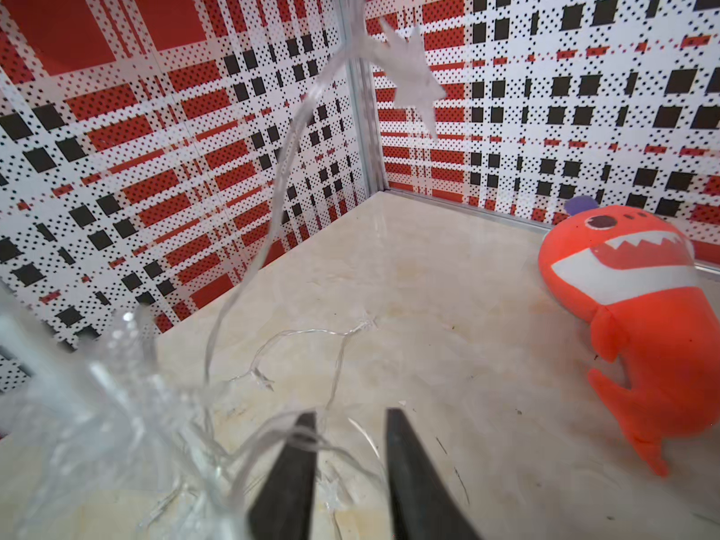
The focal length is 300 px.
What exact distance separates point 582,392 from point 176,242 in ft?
1.74

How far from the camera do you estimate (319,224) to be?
0.65m

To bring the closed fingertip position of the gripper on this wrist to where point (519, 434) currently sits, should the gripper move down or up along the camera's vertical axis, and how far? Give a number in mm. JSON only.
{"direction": "down", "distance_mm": 78}

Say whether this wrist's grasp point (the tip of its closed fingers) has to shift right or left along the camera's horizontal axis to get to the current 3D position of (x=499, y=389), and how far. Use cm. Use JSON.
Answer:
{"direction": "right", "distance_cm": 13.2}

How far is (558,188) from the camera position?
1.548ft

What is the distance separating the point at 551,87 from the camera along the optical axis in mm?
407

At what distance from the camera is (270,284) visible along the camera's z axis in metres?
0.47

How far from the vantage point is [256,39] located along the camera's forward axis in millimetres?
443

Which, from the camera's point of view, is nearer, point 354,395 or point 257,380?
point 354,395

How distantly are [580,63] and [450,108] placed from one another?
0.18 m

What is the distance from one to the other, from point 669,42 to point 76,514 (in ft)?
2.35

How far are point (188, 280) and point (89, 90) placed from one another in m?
0.26

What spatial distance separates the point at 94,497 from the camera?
27.3 centimetres

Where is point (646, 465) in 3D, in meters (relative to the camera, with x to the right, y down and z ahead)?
(0.208, 0.132, 0.231)

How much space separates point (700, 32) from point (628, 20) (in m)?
0.06

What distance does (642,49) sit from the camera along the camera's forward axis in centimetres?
33.6

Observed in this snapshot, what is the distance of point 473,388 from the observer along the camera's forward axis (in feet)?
0.96

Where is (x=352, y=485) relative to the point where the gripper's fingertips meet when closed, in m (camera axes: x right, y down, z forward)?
(-0.003, 0.115, 0.154)

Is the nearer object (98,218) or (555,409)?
(555,409)

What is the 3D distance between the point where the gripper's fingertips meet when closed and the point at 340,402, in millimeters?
223

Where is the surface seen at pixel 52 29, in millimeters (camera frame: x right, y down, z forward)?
(-327, -237, 302)

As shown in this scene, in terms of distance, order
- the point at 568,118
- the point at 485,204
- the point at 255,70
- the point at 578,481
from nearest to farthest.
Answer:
the point at 578,481, the point at 568,118, the point at 255,70, the point at 485,204

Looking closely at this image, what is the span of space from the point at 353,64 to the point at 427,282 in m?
0.41

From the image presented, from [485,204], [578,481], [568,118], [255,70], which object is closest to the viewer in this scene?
[578,481]

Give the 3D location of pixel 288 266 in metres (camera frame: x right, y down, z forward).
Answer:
(-0.121, -0.007, 0.503)

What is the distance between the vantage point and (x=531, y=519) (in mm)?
218

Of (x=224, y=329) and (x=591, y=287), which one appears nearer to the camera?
(x=591, y=287)
